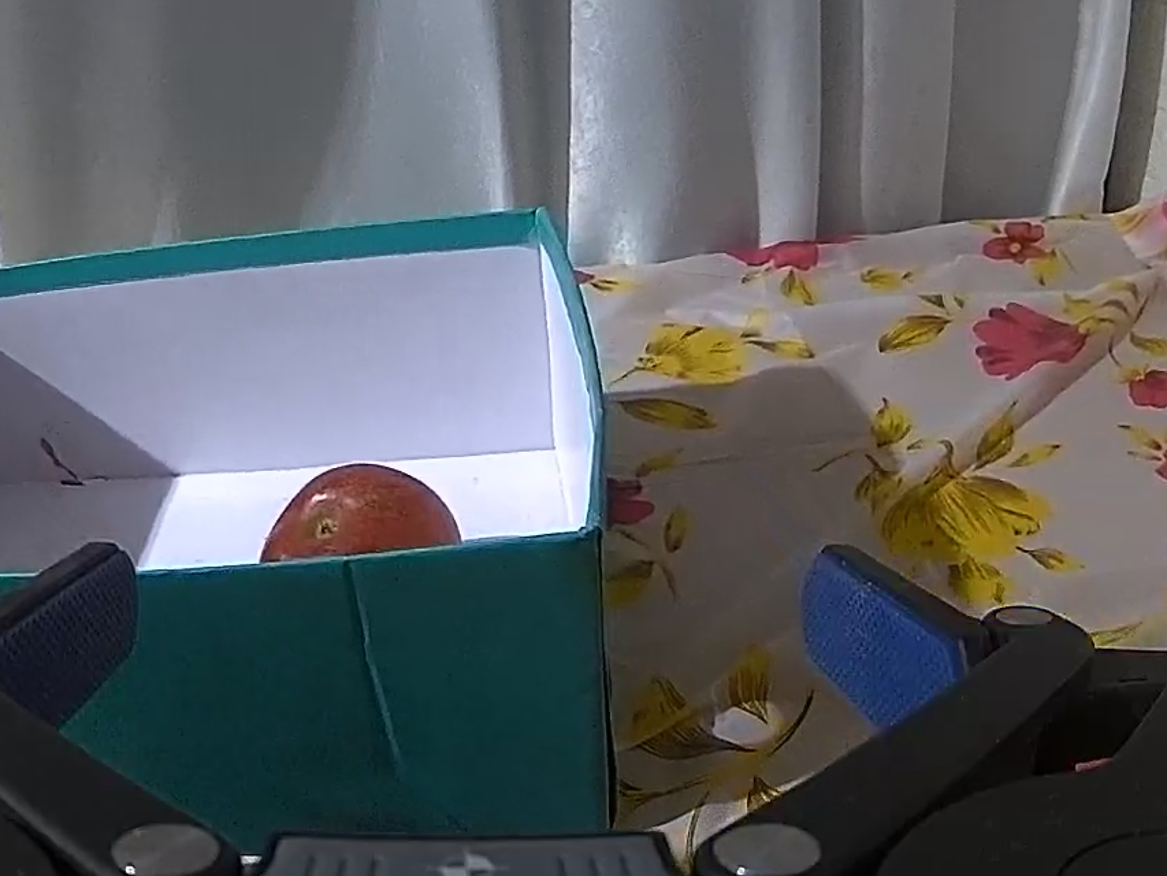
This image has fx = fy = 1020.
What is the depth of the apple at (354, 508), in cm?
34.2
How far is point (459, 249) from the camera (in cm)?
39.8
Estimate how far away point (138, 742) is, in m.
0.235
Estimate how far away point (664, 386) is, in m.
0.476
